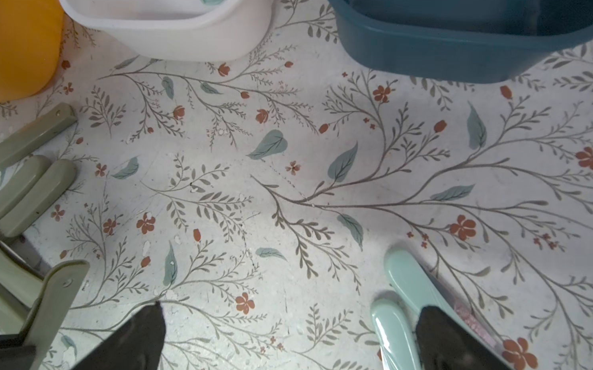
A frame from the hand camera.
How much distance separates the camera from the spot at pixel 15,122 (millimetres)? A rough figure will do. 268mm
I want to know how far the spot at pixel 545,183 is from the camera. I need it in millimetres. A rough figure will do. 184mm
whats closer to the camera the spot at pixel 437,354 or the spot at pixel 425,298 the spot at pixel 437,354
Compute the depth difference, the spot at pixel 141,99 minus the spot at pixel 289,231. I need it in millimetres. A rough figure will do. 37mm
